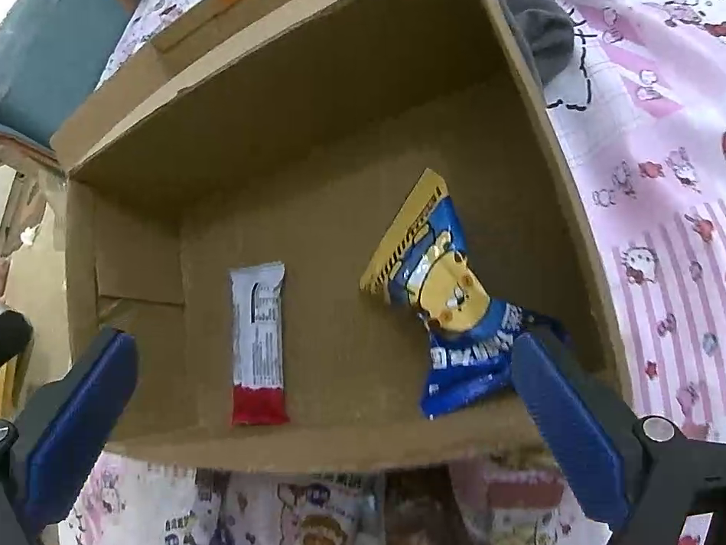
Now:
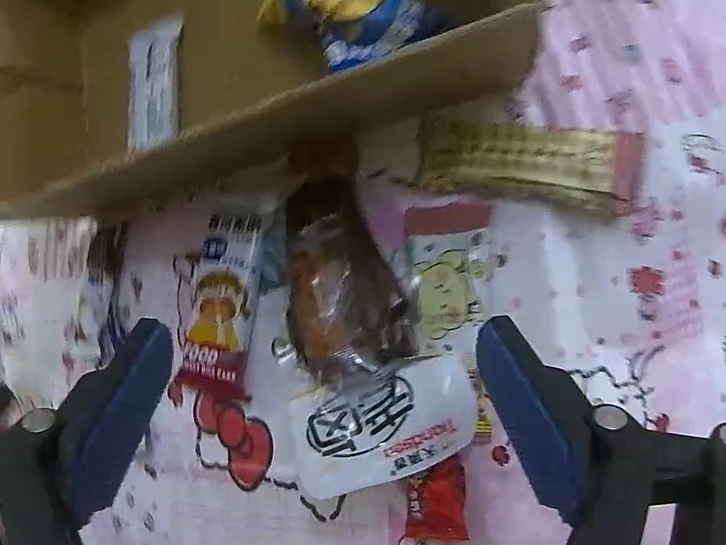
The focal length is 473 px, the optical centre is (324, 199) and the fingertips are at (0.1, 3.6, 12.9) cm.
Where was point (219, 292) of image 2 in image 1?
[321, 532]
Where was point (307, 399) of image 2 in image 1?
out of view
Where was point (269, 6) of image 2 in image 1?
[372, 281]
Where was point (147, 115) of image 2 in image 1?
[252, 360]
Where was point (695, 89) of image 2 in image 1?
out of view
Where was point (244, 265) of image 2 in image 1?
[345, 514]
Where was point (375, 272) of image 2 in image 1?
out of view
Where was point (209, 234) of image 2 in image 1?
[313, 481]
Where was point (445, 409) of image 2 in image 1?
out of view
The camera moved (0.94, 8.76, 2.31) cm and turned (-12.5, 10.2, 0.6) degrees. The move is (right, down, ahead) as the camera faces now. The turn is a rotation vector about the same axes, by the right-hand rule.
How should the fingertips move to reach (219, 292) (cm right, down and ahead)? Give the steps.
In image 1: (321, 532)
Lens distortion: too large to triangulate
Depth ≈ 21.9 cm
Right of the camera ≈ -5.0 cm
Down from the camera ≈ 4.5 cm
From the fingertips = (right, down, depth) - fingertips = (-5.0, 4.5, 21.9) - (0.1, 3.6, 12.9) = (-5.1, 0.9, 9.0) cm
Between the fingers? no
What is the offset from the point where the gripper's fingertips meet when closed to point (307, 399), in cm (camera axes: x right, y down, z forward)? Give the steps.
In image 1: out of view, so can't triangulate
Depth ≈ 17.3 cm
Right of the camera ≈ -0.7 cm
Down from the camera ≈ 7.8 cm
From the fingertips = (right, down, depth) - fingertips = (-0.7, 7.8, 17.3) - (0.1, 3.6, 12.9) = (-0.8, 4.2, 4.4) cm
Between the fingers? no
